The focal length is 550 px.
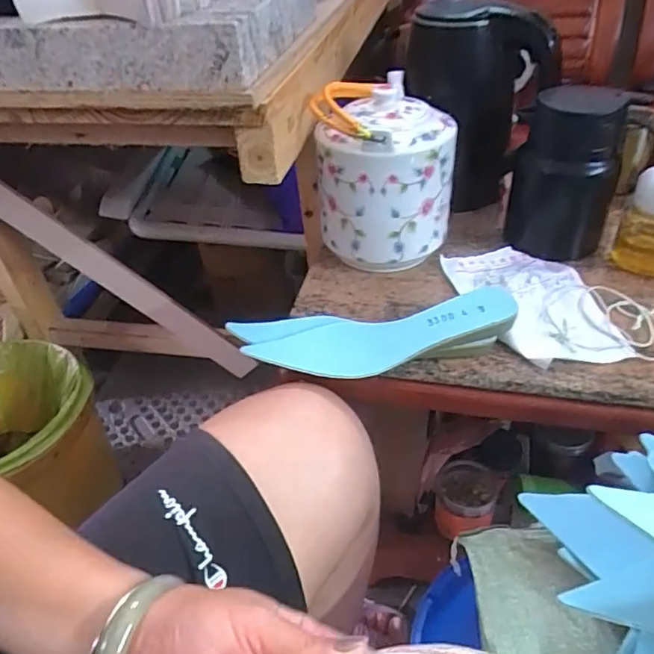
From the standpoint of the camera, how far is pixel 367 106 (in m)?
0.58

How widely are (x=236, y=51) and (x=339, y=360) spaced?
278 millimetres

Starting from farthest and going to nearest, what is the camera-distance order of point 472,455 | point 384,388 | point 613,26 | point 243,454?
point 613,26, point 472,455, point 384,388, point 243,454

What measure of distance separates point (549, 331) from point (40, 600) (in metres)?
0.47

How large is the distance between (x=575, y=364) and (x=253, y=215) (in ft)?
2.60

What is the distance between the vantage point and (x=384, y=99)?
0.58 m

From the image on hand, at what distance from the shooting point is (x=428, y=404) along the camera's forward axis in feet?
1.78

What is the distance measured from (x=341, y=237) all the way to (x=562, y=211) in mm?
260

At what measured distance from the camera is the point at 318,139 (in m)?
0.59

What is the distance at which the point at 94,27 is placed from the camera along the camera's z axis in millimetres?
473

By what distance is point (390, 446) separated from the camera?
71.2cm

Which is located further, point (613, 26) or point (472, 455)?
point (613, 26)

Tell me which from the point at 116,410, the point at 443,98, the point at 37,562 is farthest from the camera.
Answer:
the point at 116,410

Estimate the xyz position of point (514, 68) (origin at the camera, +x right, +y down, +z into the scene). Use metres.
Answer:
(0.224, -0.310, 0.653)

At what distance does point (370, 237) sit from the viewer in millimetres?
610

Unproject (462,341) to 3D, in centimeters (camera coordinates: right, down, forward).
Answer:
(12.7, 1.4, 51.2)

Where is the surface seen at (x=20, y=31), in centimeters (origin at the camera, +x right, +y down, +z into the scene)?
(-27.1, -26.1, 48.2)

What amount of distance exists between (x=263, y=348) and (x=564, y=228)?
1.303ft

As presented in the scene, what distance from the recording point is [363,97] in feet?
1.98

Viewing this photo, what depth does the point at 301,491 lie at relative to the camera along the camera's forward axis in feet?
1.48

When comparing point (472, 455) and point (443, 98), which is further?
point (472, 455)

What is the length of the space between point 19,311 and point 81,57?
0.68 m

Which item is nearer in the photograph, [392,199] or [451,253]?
[392,199]
